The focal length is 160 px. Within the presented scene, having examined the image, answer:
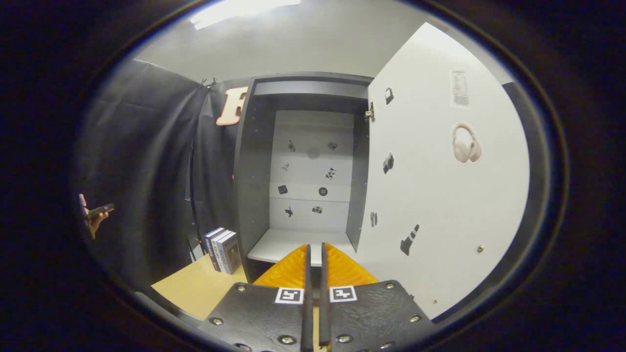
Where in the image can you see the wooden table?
(200, 286)

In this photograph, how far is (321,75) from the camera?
0.38 m

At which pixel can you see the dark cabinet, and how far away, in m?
(252, 161), 0.461 m

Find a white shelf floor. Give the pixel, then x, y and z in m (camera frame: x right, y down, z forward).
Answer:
[288,244], at (-0.098, 0.252, 0.522)

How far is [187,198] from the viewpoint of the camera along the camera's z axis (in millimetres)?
647

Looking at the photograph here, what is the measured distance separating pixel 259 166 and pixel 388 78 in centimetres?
49.5

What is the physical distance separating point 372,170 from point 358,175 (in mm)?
167

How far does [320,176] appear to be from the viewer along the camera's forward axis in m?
0.68

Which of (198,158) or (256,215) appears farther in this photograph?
(198,158)

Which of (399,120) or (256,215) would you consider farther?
(256,215)

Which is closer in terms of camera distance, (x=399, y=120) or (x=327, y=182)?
(x=399, y=120)

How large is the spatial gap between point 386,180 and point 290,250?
1.272ft

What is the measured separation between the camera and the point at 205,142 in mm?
665

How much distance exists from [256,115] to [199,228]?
75.8 cm

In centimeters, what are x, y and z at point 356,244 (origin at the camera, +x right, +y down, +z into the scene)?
(13.2, 23.6, 48.7)

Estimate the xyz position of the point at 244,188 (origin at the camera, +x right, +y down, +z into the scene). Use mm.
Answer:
(-199, 21, 413)

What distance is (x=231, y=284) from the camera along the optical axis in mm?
502

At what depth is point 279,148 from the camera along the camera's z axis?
668 millimetres

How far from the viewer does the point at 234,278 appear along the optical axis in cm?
54.8

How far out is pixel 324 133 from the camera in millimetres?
669
